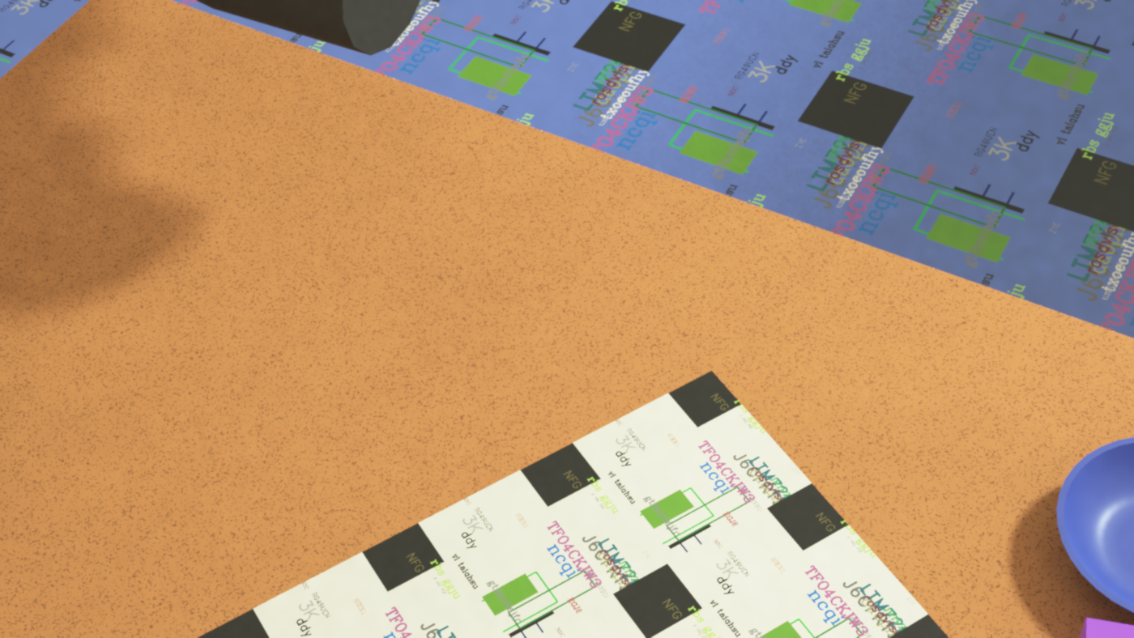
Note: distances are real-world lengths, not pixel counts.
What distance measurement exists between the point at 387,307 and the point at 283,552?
15.2 cm

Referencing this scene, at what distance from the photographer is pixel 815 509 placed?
30.56 inches

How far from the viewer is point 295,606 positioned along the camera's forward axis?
0.755m

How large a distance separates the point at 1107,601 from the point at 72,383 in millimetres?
501

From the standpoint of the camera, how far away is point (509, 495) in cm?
78.9

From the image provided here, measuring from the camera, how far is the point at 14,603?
76.3 centimetres

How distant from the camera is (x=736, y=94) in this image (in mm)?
2088

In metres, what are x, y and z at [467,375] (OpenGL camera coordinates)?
(-0.049, -0.028, -0.838)

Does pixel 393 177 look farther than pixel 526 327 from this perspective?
Yes

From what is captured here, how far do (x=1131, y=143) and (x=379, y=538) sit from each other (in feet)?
4.807

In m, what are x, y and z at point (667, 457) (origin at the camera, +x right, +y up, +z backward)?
(0.047, -0.065, -0.800)

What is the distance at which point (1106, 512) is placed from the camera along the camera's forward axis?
0.762 metres

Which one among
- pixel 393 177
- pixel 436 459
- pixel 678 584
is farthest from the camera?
pixel 393 177

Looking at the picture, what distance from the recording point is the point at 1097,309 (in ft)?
6.013

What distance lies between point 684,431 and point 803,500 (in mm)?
67

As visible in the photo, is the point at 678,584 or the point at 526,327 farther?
the point at 526,327

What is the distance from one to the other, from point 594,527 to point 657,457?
0.161 feet

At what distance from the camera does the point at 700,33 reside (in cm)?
216.7

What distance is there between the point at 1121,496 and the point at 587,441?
244 mm

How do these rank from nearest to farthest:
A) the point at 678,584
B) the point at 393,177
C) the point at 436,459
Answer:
1. the point at 678,584
2. the point at 436,459
3. the point at 393,177

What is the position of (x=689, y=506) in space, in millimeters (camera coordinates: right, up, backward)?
(56, -86, -781)

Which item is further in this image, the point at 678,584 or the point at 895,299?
the point at 895,299

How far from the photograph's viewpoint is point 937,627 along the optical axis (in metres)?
0.733
